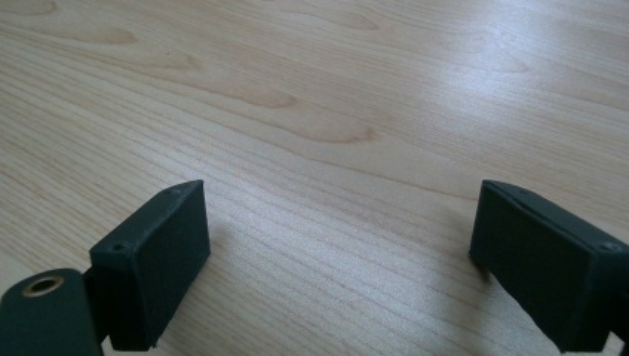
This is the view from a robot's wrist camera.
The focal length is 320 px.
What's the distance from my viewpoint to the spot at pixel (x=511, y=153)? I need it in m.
About 0.119m
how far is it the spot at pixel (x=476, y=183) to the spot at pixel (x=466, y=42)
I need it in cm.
About 7.3cm
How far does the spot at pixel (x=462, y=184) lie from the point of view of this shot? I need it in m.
About 0.113m
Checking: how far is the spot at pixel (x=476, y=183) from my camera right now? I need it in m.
About 0.113m
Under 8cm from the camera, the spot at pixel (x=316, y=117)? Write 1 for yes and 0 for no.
0
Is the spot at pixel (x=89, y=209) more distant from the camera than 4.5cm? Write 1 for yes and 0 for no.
1
